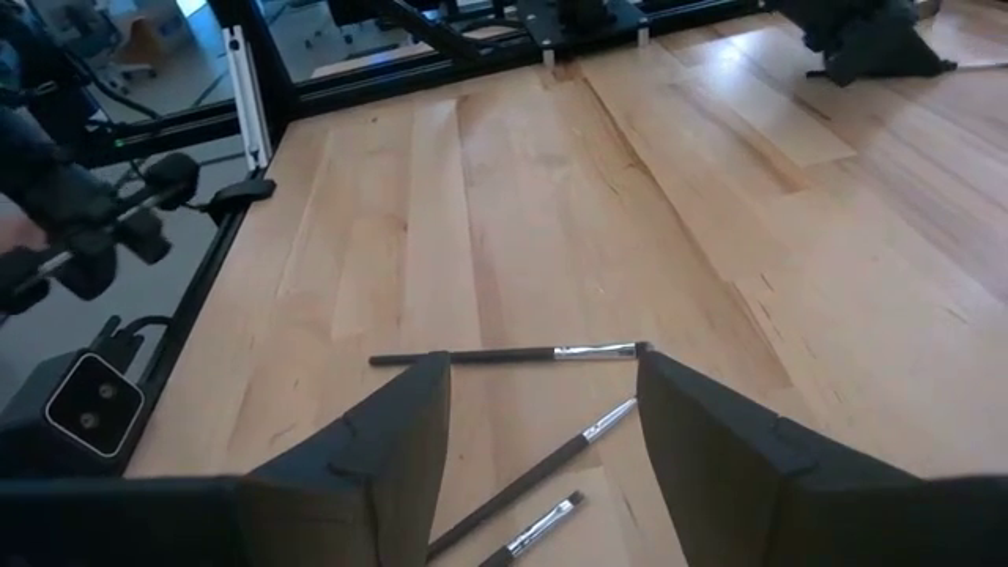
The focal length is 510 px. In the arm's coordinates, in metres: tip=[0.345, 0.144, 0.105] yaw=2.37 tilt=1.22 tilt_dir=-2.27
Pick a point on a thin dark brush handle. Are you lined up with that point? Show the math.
Thin dark brush handle: at (572, 448)
Spot straight below the gripper: below the picture
Gap right in the picture: about -0.002 m
Gap up in the picture: about 0.054 m
Picture right, in the arm's axes = (cos(yaw), sin(yaw)) = (cos(2.37), sin(2.37)) = (-0.717, 0.697)
Picture up, in the arm's axes = (-sin(yaw), cos(yaw)) = (-0.697, -0.717)
Move = gap right * picture right + gap up * picture up = -0.002 * (-0.717, 0.697) + 0.054 * (-0.697, -0.717) = (-0.036, -0.040) m
Target = tip + move = (0.345, 0.144) + (-0.036, -0.040) = (0.309, 0.104) m
Distance to move = sqrt((-0.036)^2 + (-0.040)^2) = 0.054 m
Lined up (within 0.02 m)? 0.054 >= 0.02, so no
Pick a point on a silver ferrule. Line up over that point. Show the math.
Silver ferrule: at (618, 415)
Spot straight below the gripper: below the picture
Gap right in the picture: about 0.021 m
Gap up in the picture: about 0.068 m
Picture right, in the arm's axes = (cos(yaw), sin(yaw)) = (cos(2.37), sin(2.37)) = (-0.717, 0.697)
Picture up, in the arm's axes = (-sin(yaw), cos(yaw)) = (-0.697, -0.717)
Move = gap right * picture right + gap up * picture up = 0.021 * (-0.717, 0.697) + 0.068 * (-0.697, -0.717) = (-0.062, -0.034) m
Target = tip + move = (0.345, 0.144) + (-0.062, -0.034) = (0.283, 0.110) m
Distance to move = sqrt((-0.062)^2 + (-0.034)^2) = 0.071 m
Lined up to begin with (within 0.02 m)? 0.071 >= 0.02, so no
